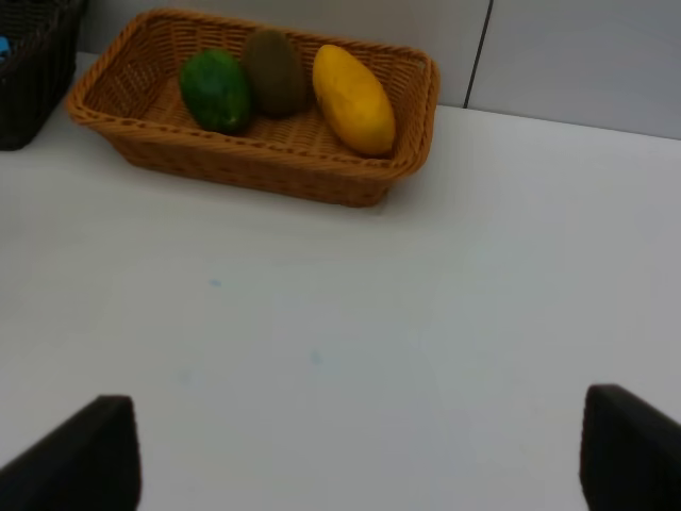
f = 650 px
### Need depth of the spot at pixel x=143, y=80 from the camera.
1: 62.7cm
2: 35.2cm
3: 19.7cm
1

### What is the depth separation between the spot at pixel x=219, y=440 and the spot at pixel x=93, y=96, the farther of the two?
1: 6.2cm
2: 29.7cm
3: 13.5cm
3

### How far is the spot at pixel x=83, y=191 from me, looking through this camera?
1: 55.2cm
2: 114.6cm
1

